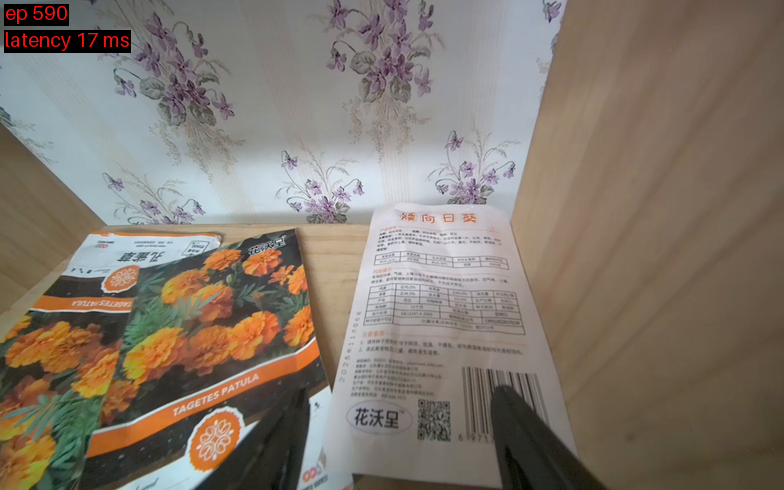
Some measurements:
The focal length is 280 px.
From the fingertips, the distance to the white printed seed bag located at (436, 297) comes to 8 cm.
